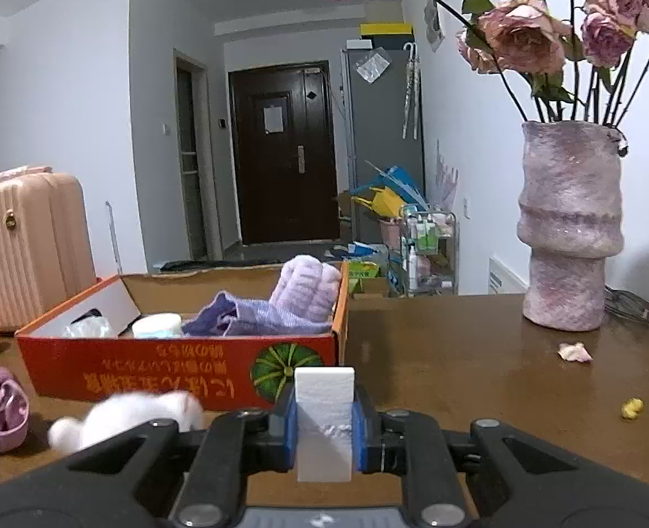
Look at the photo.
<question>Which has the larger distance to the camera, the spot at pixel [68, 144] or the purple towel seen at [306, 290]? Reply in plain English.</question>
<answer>The spot at pixel [68, 144] is further.</answer>
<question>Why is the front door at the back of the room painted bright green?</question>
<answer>It isn't green; it's dark brown.</answer>
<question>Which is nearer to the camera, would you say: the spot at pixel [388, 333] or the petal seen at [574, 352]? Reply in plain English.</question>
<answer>The petal seen at [574, 352], by the look of it.</answer>
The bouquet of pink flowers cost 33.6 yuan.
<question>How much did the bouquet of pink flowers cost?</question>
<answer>33.6 yuan</answer>
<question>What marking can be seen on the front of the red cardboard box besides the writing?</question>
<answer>It has a picture of a round green striped fruit or gourd near its right end.</answer>
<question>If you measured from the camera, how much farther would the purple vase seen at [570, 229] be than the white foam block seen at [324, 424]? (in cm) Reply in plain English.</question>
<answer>Around 28 cm deeper.</answer>
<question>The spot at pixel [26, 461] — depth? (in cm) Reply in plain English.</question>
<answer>Depth: 24 cm.</answer>
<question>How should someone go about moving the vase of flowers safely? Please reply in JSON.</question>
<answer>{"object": "vase of flowers", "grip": "hold the vase body firmly, not the stems", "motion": "lift slowly and keep it upright", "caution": "avoid knocking the blooms or tipping it over"}</answer>
